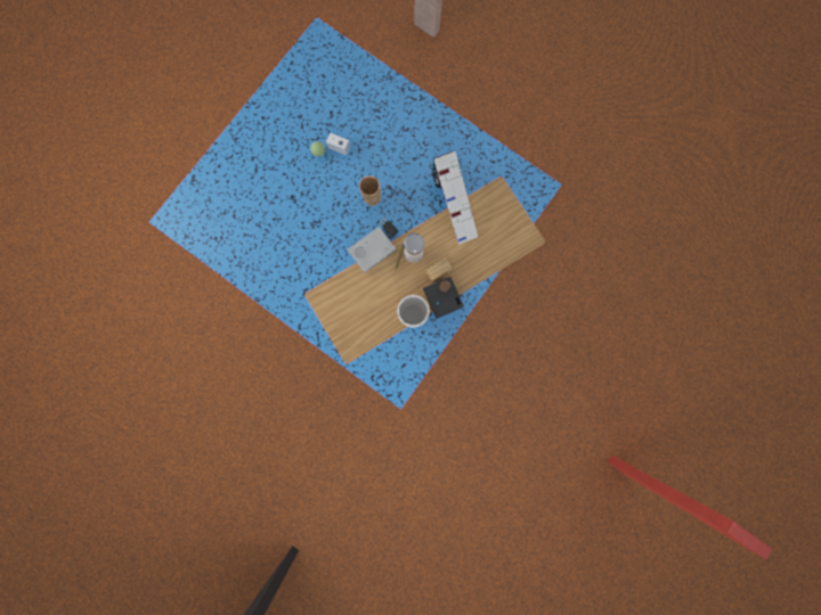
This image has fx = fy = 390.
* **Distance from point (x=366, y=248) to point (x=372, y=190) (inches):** 7.3
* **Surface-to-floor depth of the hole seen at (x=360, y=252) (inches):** 0.4
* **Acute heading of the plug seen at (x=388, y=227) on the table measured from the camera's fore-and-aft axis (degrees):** 43
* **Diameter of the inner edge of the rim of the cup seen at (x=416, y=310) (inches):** 3.0
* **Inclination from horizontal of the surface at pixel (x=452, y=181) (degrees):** 30
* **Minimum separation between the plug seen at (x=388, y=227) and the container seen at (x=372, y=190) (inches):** 1.9
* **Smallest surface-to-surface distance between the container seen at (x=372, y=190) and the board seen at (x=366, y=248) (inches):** 2.8
